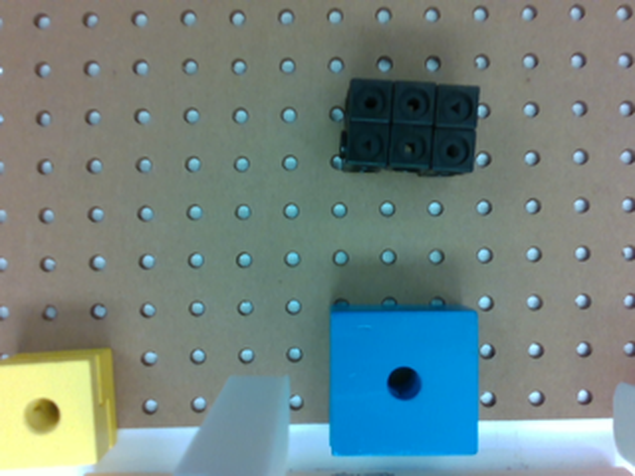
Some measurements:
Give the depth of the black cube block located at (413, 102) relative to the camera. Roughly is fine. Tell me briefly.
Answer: Maybe 28 cm.
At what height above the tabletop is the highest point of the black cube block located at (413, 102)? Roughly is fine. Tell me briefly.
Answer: It reaches 4 cm.
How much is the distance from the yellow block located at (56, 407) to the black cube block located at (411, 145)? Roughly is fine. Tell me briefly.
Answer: My estimate is 22 cm.
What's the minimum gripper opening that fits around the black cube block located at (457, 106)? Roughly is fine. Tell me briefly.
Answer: About 2 cm.
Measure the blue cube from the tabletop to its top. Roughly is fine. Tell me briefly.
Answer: It's 3 cm tall.
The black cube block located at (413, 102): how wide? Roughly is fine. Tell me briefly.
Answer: 2 cm, roughly.
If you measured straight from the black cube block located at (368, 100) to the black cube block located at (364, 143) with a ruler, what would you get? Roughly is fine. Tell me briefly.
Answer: About 2 cm.
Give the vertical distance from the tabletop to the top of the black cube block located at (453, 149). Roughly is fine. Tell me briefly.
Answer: It reaches 4 cm.
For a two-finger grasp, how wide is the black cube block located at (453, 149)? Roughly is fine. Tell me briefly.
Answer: It's about 2 cm across.
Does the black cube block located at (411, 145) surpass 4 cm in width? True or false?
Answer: false
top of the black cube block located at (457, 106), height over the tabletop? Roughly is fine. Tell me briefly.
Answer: It reaches 4 cm.
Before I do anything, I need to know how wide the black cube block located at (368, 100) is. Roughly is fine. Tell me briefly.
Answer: Just about 2 cm.
